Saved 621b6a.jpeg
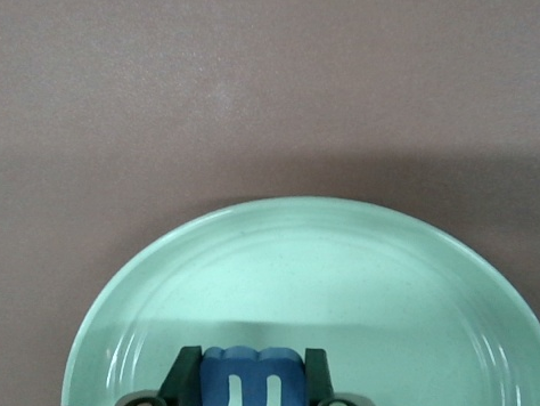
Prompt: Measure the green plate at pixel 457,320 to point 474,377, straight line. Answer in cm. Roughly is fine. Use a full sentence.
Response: Going straight from the green plate at pixel 457,320 to point 474,377 covers 3 cm.

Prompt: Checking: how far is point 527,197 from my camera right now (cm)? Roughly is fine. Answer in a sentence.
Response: The distance between the camera and point 527,197 comes out to 17 cm.

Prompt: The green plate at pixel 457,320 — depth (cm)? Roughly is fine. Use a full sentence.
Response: In this image, the depth of the green plate at pixel 457,320 is roughly 18 cm.

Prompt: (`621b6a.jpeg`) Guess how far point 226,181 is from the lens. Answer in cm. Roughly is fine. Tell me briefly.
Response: Point 226,181 is at a depth of 18 cm.

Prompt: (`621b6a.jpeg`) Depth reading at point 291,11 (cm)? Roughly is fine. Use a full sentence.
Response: The estimated depth of point 291,11 from the camera is 17 cm.

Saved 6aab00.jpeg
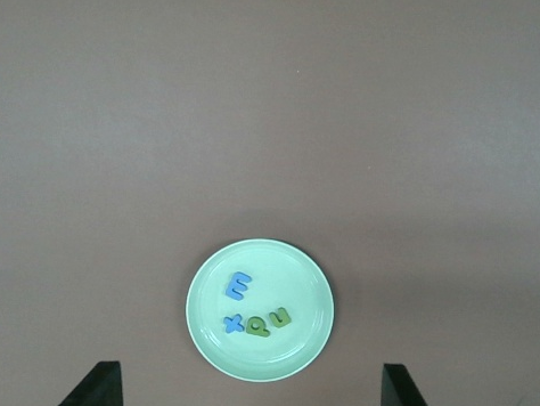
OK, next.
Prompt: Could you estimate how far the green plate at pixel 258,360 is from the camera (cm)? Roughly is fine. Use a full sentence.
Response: By my estimate, the green plate at pixel 258,360 is 61 cm from the camera.

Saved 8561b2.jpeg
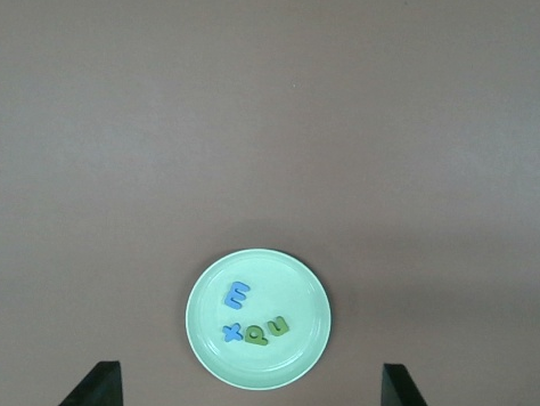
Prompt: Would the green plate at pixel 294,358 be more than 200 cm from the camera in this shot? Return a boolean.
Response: false

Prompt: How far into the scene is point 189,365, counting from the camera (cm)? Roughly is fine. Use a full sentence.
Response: By my estimate, point 189,365 is 63 cm from the camera.

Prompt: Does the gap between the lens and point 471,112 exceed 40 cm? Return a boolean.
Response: true

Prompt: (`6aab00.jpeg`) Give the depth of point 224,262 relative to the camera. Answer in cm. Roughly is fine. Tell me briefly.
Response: The picture puts point 224,262 at a depth of 61 cm.

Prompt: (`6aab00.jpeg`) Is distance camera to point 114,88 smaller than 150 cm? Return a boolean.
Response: true

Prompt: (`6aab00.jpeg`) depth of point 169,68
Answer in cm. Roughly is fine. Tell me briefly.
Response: The depth at point 169,68 is 60 cm.

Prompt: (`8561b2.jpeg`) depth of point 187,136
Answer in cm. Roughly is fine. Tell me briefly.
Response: Point 187,136 sits 62 cm from the camera.

